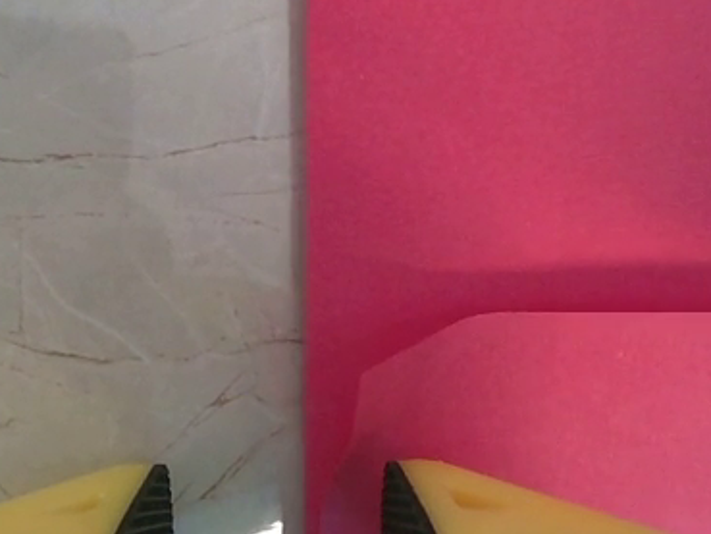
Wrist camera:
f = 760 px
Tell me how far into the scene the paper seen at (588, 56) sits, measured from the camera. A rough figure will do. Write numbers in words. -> Four inches
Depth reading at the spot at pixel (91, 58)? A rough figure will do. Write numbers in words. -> Three inches
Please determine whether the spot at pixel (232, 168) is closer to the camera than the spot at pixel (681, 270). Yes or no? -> Yes
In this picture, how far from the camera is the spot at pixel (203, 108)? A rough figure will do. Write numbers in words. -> Three inches
